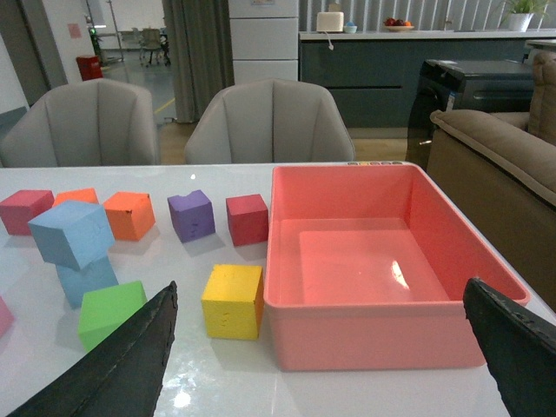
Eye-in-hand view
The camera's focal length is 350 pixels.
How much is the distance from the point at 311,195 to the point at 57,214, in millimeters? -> My estimate is 385 mm.
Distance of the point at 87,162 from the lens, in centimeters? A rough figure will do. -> I'd say 109 cm.
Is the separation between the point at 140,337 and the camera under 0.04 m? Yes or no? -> no
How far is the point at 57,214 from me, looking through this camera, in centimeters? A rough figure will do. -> 42 cm or so.
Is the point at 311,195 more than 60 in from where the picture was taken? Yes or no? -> no
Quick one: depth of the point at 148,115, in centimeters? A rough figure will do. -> Roughly 102 cm from the viewpoint.
